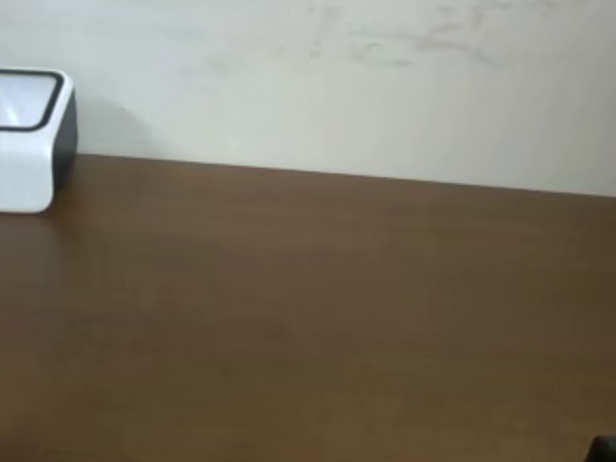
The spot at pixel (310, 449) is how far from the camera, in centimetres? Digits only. 32.1
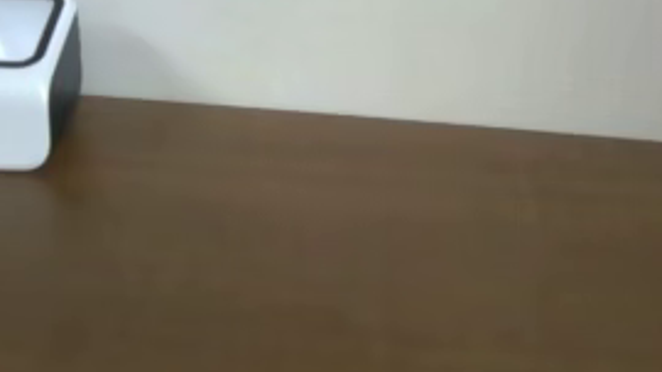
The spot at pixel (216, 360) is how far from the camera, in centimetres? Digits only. 37.3
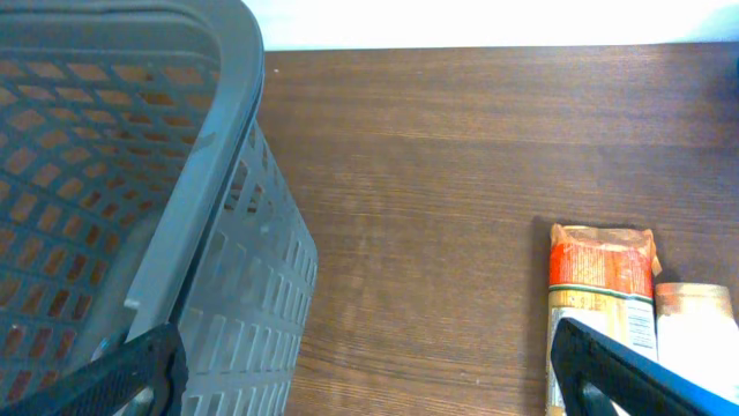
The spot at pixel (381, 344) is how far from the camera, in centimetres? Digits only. 37.1
